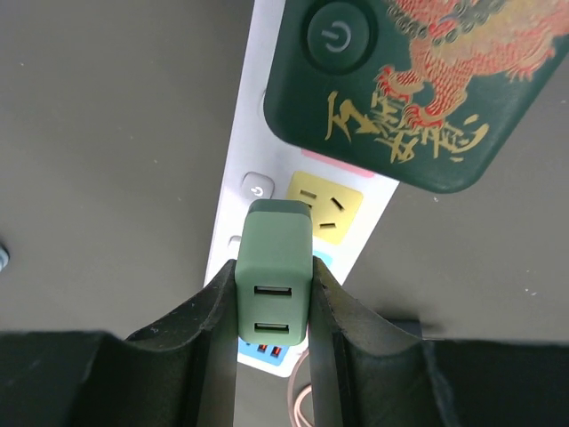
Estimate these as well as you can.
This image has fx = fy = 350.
The nearer to the camera, of the white power strip at [233, 223] and the green plug at [276, 267], is the green plug.
The segment joining the green plug at [276, 267] and the white power strip at [233, 223] has a length of 7.3 cm.
The distance from the camera to the yellow socket at [328, 207] is 16.6 cm.
Between the dark green dragon-printed panel at [400, 80] and pixel [482, 271], the one that comes first in depth is the dark green dragon-printed panel at [400, 80].
